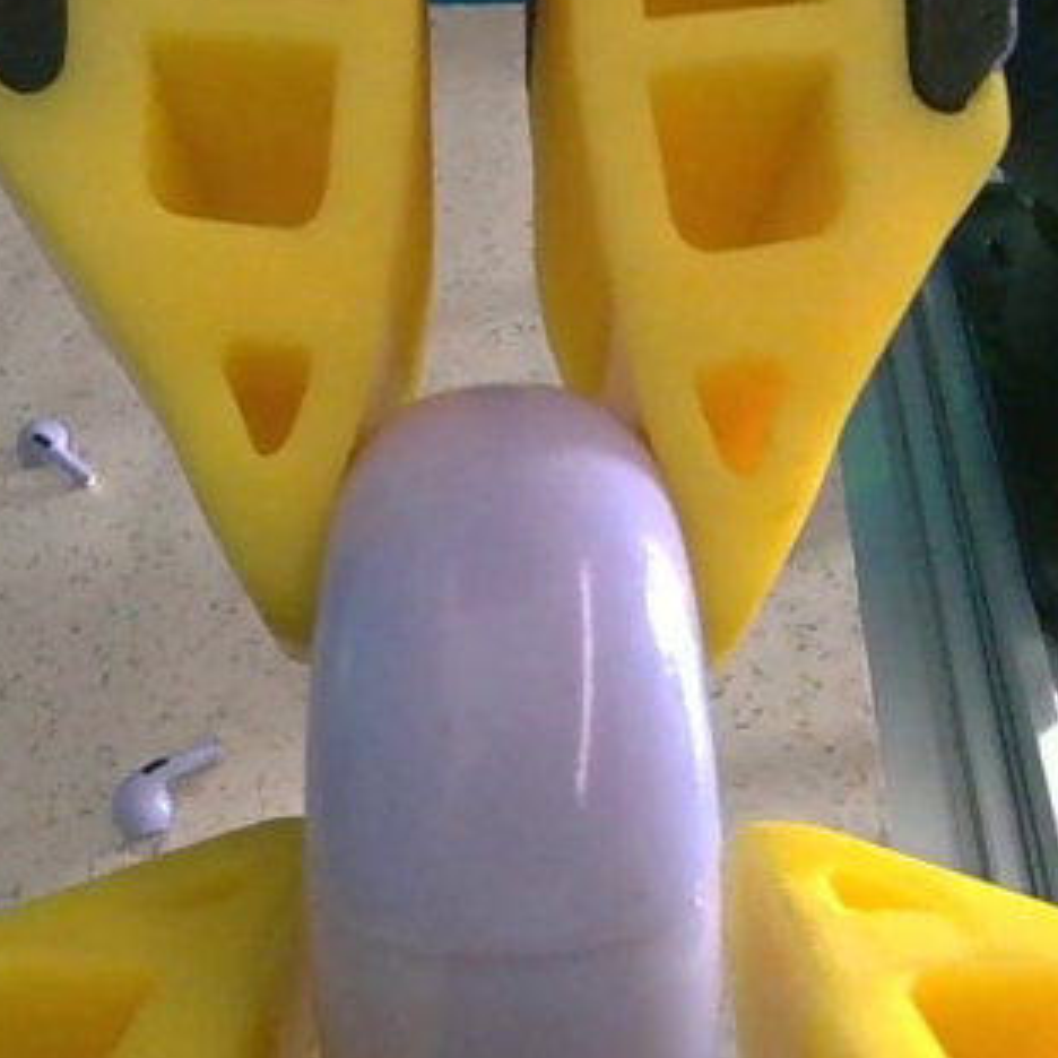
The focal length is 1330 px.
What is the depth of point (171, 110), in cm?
7.7
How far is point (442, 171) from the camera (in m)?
0.550
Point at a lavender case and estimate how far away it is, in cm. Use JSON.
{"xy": [513, 747], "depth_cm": 5.5}
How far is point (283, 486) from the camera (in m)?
0.073
